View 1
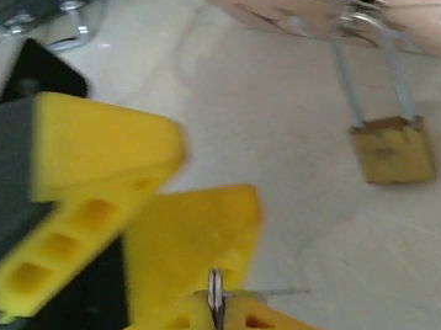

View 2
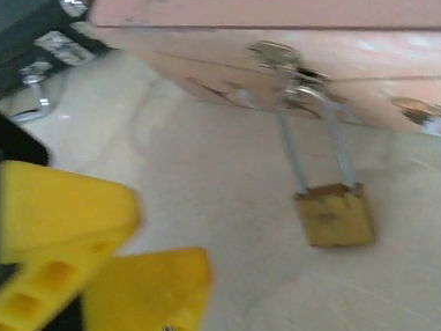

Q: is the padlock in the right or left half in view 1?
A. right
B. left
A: A
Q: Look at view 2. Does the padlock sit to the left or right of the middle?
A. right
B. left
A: A
